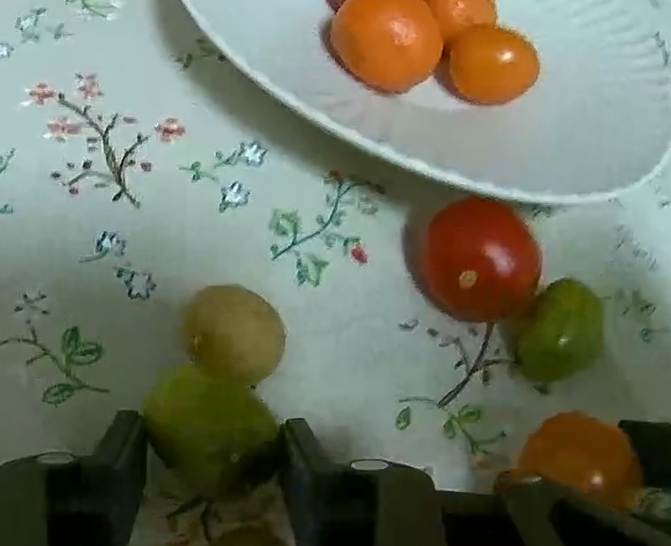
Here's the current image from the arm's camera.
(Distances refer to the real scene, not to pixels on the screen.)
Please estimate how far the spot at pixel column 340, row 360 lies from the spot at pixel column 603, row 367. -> Approximately 96 millimeters.
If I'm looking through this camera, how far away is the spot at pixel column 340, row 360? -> Approximately 197 millimeters.
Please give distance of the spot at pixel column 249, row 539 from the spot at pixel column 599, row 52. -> Approximately 251 millimeters.
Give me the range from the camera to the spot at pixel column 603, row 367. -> Approximately 224 millimeters.
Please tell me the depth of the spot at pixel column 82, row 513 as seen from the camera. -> Approximately 98 millimeters.
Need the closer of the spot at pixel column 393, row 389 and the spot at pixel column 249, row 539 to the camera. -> The spot at pixel column 249, row 539.
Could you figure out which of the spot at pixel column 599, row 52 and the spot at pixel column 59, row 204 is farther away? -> The spot at pixel column 599, row 52.
